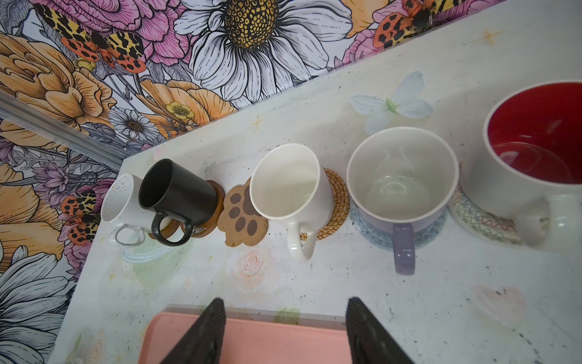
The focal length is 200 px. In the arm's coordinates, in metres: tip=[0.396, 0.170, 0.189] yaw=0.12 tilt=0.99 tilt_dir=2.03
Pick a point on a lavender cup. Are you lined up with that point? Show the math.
Lavender cup: at (402, 176)
Where the gripper would land if it went straight down: (352, 300)
Gap right in the picture ≈ 0.082 m
Gap up in the picture ≈ 0.128 m
Picture right, in the arm's axes = (cos(yaw), sin(yaw)) = (cos(0.12), sin(0.12)) = (0.993, 0.120)
Picture up, in the arm's axes = (-sin(yaw), cos(yaw)) = (-0.120, 0.993)
Move = gap right * picture right + gap up * picture up = 0.082 * (0.993, 0.120) + 0.128 * (-0.120, 0.993) = (0.066, 0.137) m
Goal = tip + move = (0.396, 0.170) + (0.066, 0.137) = (0.462, 0.307) m
Distance to move = sqrt(0.066^2 + 0.137^2) = 0.152 m
Lined up (within 0.02 m)? 0.152 >= 0.02, so no
